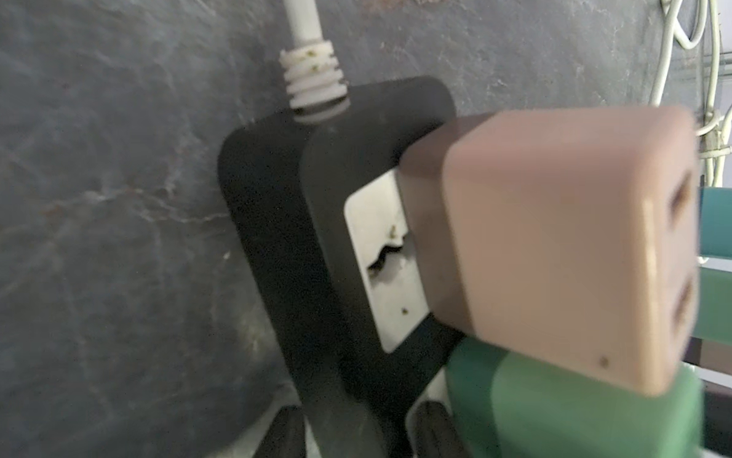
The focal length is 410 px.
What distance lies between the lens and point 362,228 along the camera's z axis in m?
0.08

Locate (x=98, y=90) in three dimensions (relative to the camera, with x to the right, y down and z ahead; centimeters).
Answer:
(-4.9, -2.4, 7.3)

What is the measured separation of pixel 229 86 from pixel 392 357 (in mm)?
66

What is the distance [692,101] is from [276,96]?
55.8 cm

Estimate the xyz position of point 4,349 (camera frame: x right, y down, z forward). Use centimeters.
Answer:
(-6.1, 1.9, 6.9)

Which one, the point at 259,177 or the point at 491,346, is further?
the point at 491,346

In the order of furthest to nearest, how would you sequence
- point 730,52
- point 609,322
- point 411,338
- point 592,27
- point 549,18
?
point 730,52 > point 592,27 > point 549,18 > point 411,338 > point 609,322

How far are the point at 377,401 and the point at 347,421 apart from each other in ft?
0.04

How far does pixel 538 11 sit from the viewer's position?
7.51 inches

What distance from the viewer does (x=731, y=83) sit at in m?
0.69

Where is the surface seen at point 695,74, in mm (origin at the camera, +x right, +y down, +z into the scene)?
(375, -166, 475)

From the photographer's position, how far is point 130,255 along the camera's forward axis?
8.1 centimetres

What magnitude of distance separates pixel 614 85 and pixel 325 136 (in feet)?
0.91

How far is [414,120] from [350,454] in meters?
0.07

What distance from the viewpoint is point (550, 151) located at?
0.07 metres

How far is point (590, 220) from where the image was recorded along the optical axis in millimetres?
62

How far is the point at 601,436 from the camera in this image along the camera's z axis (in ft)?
0.26

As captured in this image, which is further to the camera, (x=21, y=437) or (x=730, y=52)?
(x=730, y=52)

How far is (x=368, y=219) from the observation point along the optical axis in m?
0.08

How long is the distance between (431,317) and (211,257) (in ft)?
0.17

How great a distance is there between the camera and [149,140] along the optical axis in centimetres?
8.0

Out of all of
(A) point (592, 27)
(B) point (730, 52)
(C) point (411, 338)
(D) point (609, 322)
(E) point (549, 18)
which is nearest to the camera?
(D) point (609, 322)
